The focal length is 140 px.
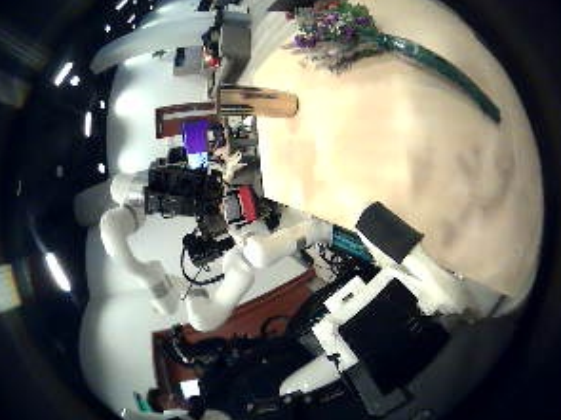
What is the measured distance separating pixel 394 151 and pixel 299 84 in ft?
1.363

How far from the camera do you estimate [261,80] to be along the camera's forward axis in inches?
23.66

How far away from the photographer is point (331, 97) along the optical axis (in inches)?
13.51

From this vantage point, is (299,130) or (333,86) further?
(299,130)

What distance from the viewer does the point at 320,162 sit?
46.3cm

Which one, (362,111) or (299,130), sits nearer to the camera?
(362,111)

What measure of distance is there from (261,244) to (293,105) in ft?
1.626

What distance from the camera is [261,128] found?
2.401 ft

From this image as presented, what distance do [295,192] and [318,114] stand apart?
0.326m

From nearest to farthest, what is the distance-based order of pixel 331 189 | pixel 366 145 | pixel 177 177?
pixel 177 177
pixel 366 145
pixel 331 189

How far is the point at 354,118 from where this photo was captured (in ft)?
1.026

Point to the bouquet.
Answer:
(333, 25)

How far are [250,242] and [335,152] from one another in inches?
15.30

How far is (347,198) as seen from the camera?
41.0cm

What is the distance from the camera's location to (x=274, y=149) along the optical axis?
676mm

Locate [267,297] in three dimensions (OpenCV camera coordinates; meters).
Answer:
(-0.159, 1.049, 1.564)

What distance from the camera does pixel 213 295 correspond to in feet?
1.359

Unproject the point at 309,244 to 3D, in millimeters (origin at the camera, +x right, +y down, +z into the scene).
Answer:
(106, 128, 524)
